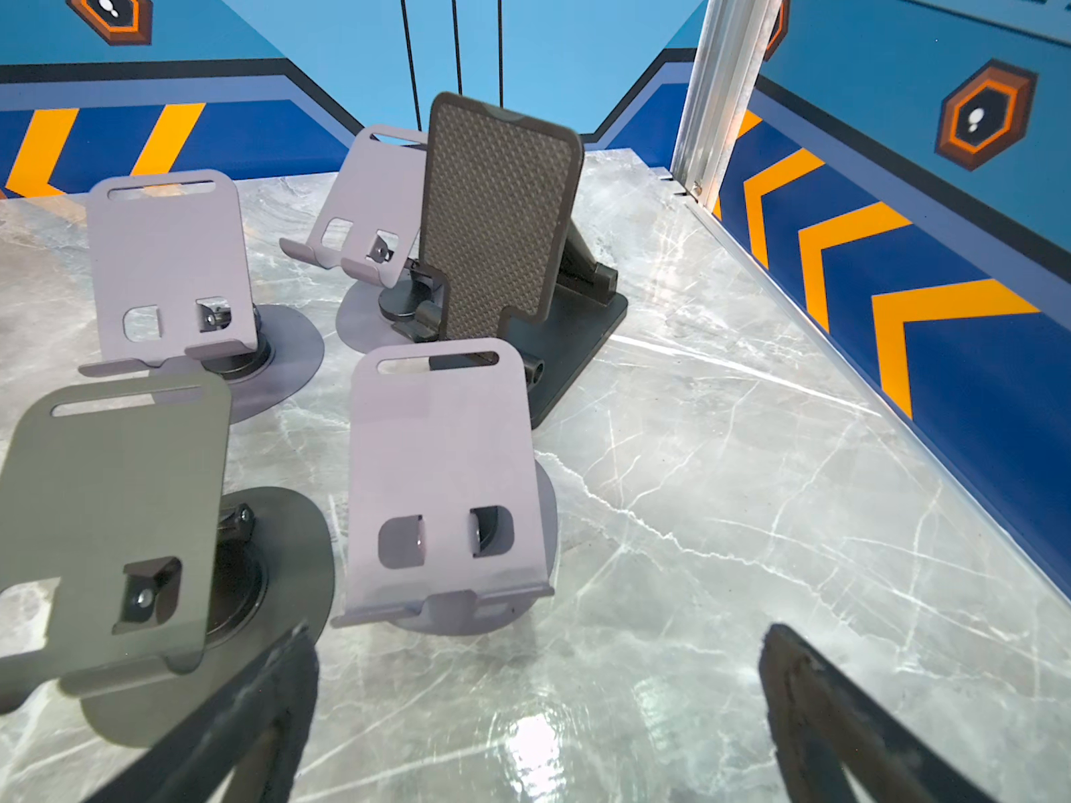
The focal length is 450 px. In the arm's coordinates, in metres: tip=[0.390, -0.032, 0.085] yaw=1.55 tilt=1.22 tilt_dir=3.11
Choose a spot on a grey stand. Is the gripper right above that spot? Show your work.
Grey stand: at (135, 715)
Spot straight below the gripper: (532, 720)
Gap right in the picture ≈ -0.130 m
Gap up in the picture ≈ -0.002 m
Picture right, in the arm's axes = (cos(yaw), sin(yaw)) = (cos(1.55), sin(1.55)) = (0.021, 1.000)
Picture up, in the arm's axes = (-sin(yaw), cos(yaw)) = (-1.000, 0.021)
Move = gap right × picture right + gap up × picture up = -0.130 × (0.021, 1.000) + (-0.002) × (-1.000, 0.021) = (-0.001, -0.130) m
New position = tip + move = (0.390, -0.032) + (-0.001, -0.130) = (0.389, -0.162) m
Distance to move = √((-0.001)² + (-0.130)²) = 0.130 m
Lined up (within 0.02 m)? 0.130 ≥ 0.02, so no
